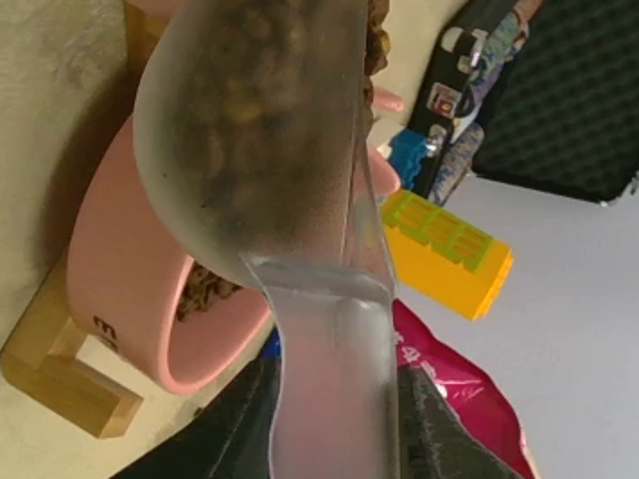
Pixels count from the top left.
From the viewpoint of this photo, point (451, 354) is 63.3 cm away.
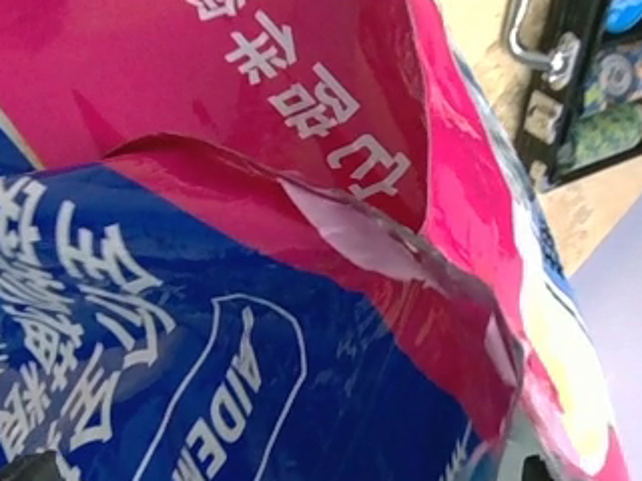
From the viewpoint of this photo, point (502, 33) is 54.9 cm away.
